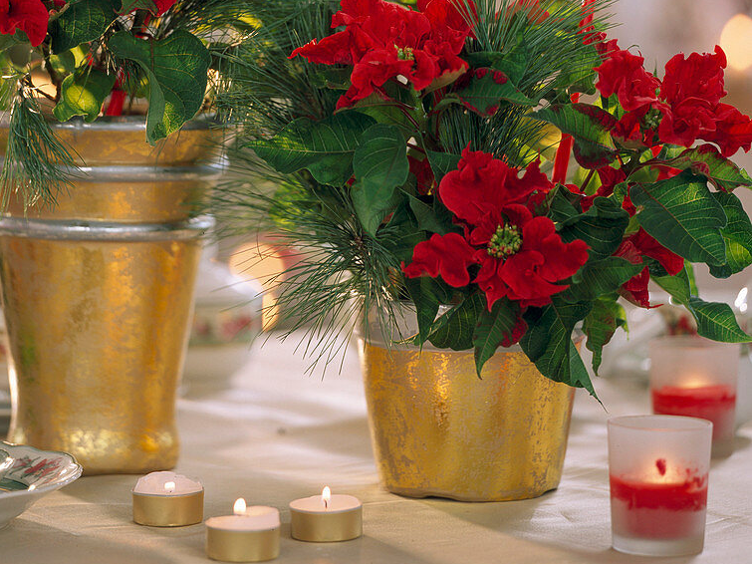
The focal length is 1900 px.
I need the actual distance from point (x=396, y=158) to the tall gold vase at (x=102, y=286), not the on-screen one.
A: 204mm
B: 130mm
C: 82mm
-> A: 204mm
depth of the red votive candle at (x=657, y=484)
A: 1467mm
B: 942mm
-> B: 942mm
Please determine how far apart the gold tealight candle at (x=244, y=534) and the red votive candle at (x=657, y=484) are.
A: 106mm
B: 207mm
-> B: 207mm
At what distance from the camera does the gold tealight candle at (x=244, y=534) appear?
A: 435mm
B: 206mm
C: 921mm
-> C: 921mm
